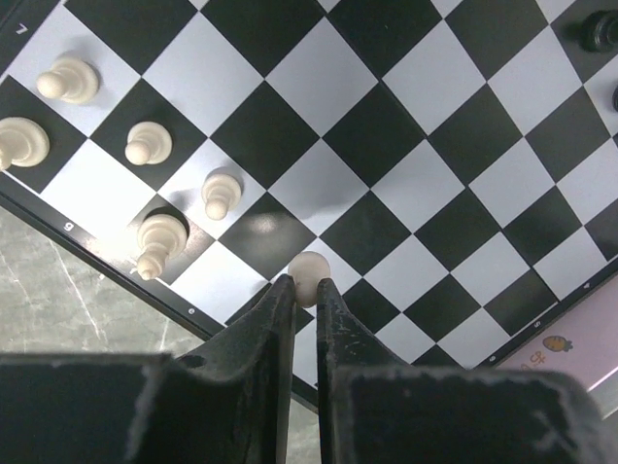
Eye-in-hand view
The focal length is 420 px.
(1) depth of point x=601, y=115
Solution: Estimated at 0.181 m.
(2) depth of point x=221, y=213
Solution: Estimated at 0.156 m.
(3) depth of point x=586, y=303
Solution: Estimated at 0.231 m.
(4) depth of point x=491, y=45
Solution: Estimated at 0.163 m.
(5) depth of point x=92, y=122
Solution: Estimated at 0.159 m.
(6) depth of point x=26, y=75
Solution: Estimated at 0.151 m.
